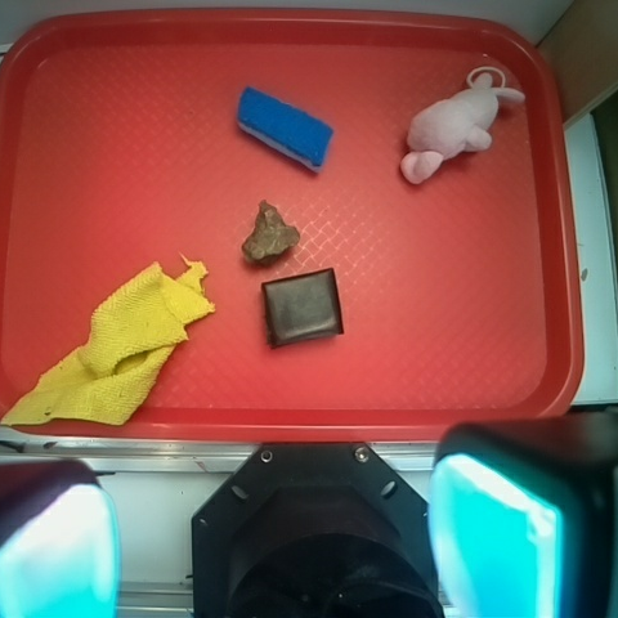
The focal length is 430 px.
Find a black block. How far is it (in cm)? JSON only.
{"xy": [303, 307], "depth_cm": 27.9}
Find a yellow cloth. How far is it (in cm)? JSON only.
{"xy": [124, 346], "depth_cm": 27.4}
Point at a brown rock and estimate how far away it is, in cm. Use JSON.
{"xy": [268, 234], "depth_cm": 28.1}
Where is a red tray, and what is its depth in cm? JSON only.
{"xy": [504, 386], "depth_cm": 29.4}
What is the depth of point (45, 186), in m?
0.298
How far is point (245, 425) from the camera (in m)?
0.277
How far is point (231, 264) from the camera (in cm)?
29.6
